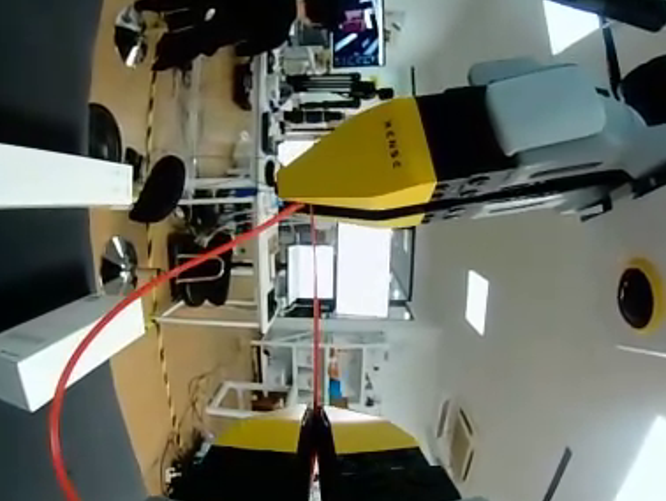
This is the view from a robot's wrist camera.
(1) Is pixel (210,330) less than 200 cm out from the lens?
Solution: no
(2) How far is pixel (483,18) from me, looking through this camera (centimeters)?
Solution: 309.4 cm
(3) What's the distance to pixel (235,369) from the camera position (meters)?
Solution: 3.830 m
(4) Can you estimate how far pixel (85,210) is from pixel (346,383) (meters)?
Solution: 4.798 m
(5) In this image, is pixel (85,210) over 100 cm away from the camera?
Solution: no
